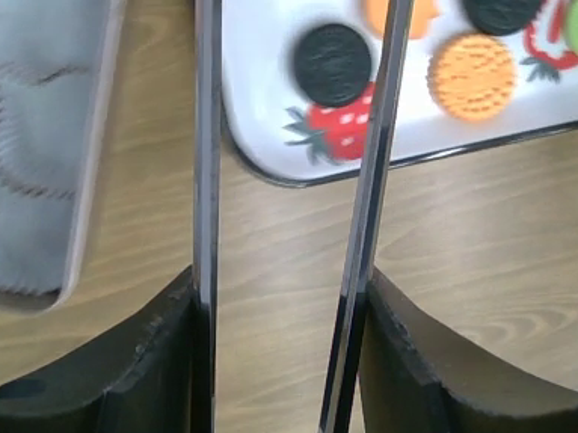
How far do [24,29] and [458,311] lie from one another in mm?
304

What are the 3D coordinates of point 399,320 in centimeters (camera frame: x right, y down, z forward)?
(1.9, 1.8, 10.4)

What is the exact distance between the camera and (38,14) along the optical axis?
11.83 inches

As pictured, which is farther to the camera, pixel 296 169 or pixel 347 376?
pixel 296 169

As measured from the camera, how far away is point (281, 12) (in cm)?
32.1

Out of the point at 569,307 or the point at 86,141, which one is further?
the point at 569,307

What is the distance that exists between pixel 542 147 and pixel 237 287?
0.207m

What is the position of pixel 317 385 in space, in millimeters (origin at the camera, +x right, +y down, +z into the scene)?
(19, 111, 388)

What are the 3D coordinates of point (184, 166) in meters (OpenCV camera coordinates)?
(-0.060, -0.029, 0.342)

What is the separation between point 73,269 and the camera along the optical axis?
0.295 m

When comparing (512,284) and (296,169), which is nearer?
(296,169)

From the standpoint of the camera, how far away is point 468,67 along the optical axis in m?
0.329

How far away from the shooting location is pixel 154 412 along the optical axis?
0.090 meters

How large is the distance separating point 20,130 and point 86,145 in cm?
5.0

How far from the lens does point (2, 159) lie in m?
0.303

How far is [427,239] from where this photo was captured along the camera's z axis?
1.213 ft

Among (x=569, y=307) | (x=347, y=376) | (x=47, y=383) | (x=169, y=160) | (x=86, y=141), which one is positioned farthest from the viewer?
(x=569, y=307)

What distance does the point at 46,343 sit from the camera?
1.183 ft

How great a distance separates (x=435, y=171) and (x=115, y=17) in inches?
7.95

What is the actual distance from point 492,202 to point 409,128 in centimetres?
7.5

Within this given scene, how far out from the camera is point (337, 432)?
0.118m

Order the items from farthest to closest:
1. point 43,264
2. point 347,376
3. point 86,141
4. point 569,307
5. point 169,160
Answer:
point 569,307 → point 169,160 → point 43,264 → point 86,141 → point 347,376
